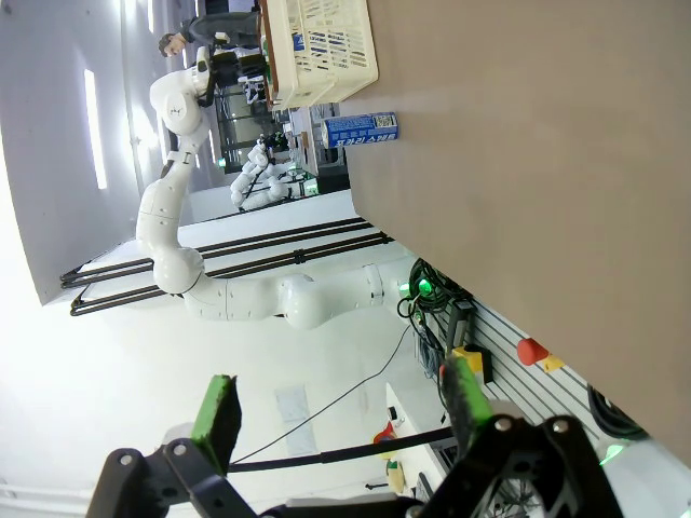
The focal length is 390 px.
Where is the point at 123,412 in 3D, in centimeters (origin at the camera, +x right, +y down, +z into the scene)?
(-132.4, 87.6, 195.1)

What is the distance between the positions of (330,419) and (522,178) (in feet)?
7.62

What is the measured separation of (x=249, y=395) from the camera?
2.14 metres

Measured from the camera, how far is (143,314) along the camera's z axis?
181.8 centimetres

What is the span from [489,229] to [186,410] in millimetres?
2133

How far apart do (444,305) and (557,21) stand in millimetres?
719

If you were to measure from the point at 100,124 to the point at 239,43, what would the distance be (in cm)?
150.2

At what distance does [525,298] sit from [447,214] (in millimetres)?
201

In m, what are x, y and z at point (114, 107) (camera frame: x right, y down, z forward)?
(-2.204, -1.522, 3.057)

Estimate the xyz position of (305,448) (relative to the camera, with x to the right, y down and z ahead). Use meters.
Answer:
(-0.274, 1.243, 2.450)

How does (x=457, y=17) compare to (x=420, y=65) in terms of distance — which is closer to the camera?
(x=457, y=17)

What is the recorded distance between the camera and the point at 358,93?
2.886 ft

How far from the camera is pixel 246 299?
991mm

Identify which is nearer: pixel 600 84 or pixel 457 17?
pixel 600 84

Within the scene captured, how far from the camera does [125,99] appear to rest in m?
3.32

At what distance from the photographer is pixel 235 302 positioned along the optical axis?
0.99m

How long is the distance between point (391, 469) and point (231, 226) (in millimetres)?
1459

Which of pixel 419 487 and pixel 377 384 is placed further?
pixel 377 384

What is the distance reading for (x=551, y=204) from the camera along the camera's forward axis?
0.33 meters

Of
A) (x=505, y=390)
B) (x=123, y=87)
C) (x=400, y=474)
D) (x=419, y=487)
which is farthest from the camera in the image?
(x=123, y=87)

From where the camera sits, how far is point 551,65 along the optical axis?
0.910ft

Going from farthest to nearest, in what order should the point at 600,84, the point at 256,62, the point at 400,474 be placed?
the point at 400,474 > the point at 256,62 > the point at 600,84

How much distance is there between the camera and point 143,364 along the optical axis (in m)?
1.89
